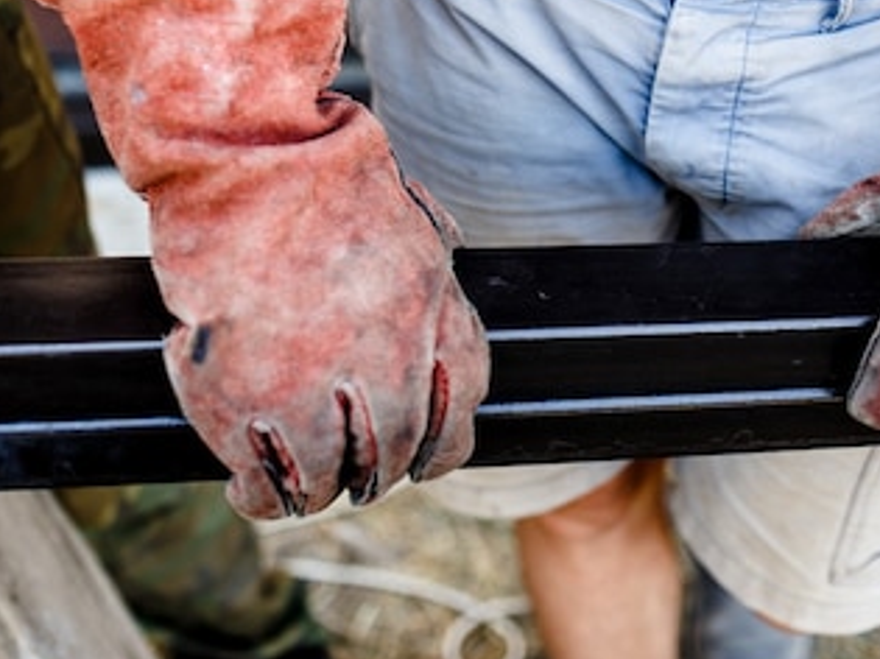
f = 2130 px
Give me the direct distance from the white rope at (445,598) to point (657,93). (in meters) 0.810 metres
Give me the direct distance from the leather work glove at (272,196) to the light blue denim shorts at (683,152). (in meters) 0.283 metres
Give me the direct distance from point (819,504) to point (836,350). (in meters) 0.308 metres
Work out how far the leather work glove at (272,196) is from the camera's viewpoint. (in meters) 0.970 metres
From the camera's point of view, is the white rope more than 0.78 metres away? yes
